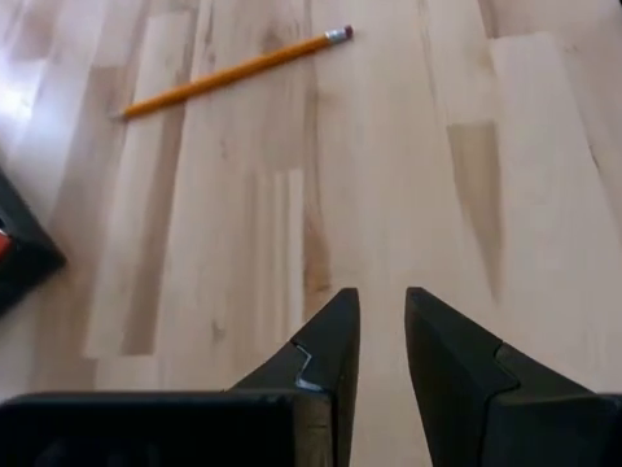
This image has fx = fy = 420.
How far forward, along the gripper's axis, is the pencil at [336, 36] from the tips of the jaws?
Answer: 25.1 cm
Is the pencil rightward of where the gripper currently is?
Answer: nope
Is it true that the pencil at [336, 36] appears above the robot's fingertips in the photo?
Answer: yep
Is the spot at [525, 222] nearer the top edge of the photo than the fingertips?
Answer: yep
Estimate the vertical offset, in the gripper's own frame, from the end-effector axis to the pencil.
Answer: up: 8.9 cm
